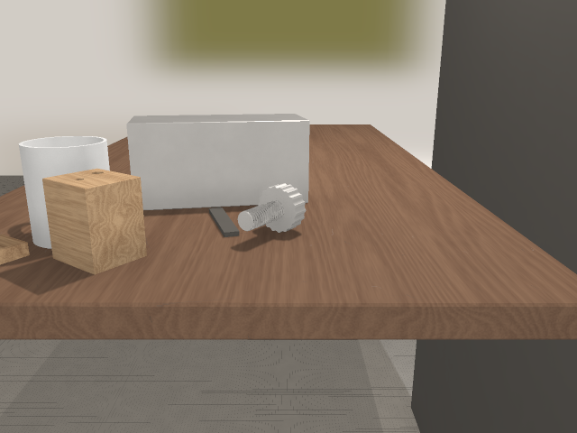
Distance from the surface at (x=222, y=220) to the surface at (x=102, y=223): 6 inches
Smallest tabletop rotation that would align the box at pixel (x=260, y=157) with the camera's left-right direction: 11 deg
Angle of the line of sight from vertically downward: 73 deg
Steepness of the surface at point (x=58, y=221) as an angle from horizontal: 90 deg
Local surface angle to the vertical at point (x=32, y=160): 0 deg
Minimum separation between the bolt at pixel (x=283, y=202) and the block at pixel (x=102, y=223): 3 inches
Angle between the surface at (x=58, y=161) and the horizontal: 90 deg
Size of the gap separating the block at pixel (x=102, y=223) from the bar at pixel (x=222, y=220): 3 inches
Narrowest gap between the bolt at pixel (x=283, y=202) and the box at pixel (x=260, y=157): 3 inches
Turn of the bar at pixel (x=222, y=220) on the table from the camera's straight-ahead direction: 18 deg
